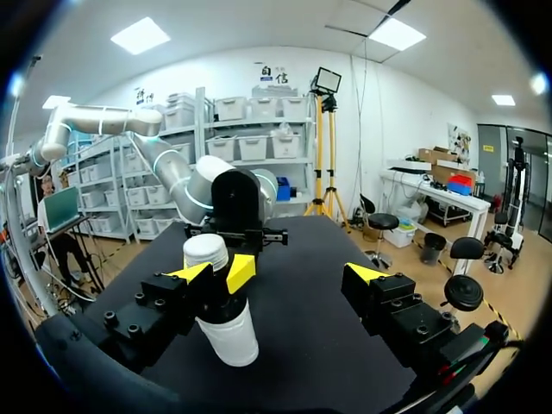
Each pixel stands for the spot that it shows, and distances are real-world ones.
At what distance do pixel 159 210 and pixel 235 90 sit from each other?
1824mm

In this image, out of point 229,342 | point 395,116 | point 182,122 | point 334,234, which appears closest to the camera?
point 229,342

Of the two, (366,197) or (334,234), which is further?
(366,197)

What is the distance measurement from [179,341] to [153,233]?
2.036 m

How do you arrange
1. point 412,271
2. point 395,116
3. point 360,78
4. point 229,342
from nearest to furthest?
1. point 229,342
2. point 412,271
3. point 360,78
4. point 395,116

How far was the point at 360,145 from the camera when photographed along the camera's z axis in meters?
2.246

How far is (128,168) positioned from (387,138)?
138.16 inches

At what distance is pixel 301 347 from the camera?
0.697 feet

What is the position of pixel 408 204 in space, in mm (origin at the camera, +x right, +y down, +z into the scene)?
(2024, 21, 2355)

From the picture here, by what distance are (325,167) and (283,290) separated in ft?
6.962

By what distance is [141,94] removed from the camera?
176.1 centimetres

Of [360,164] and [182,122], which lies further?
[360,164]

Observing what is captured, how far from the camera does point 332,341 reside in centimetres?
21.7

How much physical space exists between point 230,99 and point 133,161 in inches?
52.70

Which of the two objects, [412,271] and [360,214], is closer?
[412,271]

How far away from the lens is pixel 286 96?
6.671 ft

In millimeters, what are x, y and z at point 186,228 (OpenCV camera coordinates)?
(-134, 36, 234)

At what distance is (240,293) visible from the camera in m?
0.170

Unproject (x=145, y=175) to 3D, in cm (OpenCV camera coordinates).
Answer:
(-181.7, -37.7, 193.7)

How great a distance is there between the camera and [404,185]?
1710 mm

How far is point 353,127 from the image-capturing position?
2.173 m

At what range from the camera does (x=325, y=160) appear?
225.5cm

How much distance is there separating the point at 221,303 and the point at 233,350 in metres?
0.082
